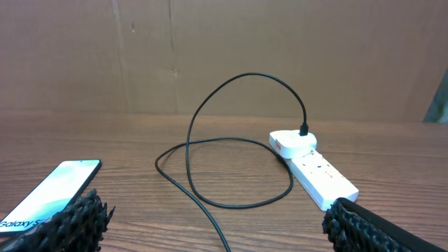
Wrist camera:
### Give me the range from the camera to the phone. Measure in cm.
About 35.3 centimetres

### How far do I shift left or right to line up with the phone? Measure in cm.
Left by 25.8 centimetres

